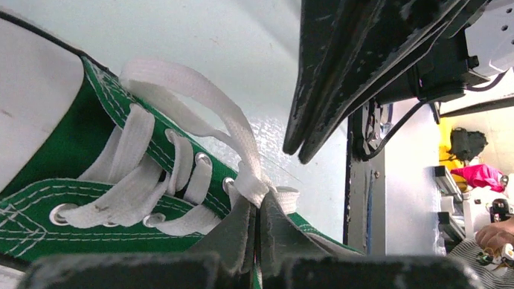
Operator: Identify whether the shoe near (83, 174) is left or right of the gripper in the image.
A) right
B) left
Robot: B)
